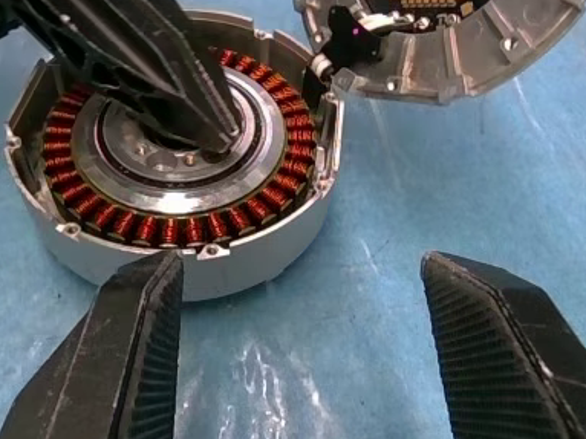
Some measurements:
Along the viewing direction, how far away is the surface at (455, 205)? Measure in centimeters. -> 20.3 cm, roughly.
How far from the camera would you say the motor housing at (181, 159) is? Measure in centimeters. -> It's 15.9 cm away.
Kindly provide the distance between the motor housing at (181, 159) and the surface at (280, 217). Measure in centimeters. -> 3.0 cm or so.
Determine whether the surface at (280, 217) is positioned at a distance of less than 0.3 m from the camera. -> Yes
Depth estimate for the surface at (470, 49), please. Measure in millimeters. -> Around 154 mm.
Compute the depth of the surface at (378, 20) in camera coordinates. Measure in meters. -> Estimated at 0.172 m.
